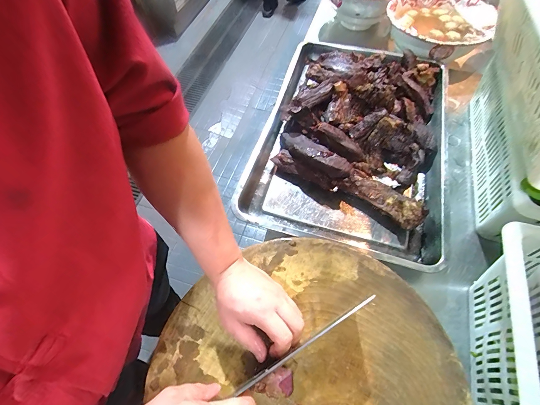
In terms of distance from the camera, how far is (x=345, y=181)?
56.2cm

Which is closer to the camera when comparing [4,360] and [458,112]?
[4,360]

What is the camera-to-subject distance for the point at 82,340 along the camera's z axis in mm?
232

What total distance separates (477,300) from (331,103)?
485mm

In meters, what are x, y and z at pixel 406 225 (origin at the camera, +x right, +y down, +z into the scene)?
(0.258, 0.042, 0.528)

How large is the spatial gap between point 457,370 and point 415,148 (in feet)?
1.37

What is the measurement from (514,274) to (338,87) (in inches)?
19.31

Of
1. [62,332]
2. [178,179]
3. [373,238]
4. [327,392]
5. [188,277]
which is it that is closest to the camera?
[62,332]

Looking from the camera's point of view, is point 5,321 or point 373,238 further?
point 373,238

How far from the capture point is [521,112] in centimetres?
47.2

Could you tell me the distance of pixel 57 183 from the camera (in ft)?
0.60

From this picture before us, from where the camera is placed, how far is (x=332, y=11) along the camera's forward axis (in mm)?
1017

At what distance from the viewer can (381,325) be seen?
1.315 ft

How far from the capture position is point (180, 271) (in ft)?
4.30

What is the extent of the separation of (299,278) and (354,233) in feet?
0.57

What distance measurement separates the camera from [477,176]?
0.63m

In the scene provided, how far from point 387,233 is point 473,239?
0.18m

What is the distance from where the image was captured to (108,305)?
25.5 centimetres

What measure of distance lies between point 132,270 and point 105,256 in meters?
0.04

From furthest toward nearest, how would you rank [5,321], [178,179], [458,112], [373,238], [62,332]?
1. [458,112]
2. [373,238]
3. [178,179]
4. [62,332]
5. [5,321]

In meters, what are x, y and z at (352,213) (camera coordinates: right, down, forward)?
(0.167, 0.023, 0.569)

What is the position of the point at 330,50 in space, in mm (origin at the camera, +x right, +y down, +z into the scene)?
(170, -427, 787)

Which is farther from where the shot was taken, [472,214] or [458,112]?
[458,112]
